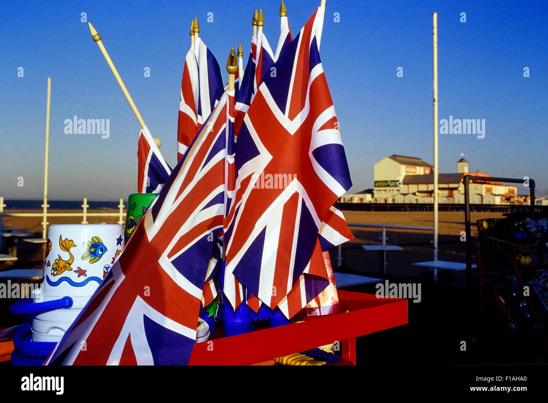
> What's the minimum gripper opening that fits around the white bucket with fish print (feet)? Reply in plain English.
Somewhere near 0.5 feet.
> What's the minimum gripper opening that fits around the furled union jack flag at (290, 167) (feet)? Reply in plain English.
Somewhere near 0.8 feet.
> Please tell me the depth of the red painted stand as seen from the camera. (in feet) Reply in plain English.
4.2 feet from the camera.
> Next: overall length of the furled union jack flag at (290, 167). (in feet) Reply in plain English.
It's about 2.1 feet long.
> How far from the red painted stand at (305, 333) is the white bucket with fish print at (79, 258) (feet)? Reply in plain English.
Somewhere around 1.6 feet.
